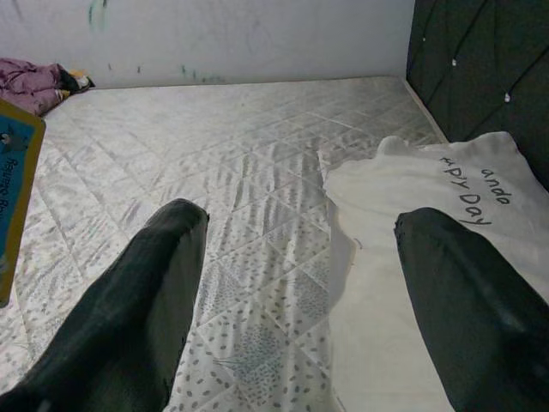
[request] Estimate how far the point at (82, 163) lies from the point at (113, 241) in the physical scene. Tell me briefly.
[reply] My estimate is 38.3 centimeters.
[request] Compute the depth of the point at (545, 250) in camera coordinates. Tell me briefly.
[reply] It's roughly 34.9 centimeters from the lens.
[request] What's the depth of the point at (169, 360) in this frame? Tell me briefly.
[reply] The point at (169, 360) sits about 7.3 centimeters away.
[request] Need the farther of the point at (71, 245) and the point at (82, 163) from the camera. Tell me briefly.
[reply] The point at (82, 163), by depth.
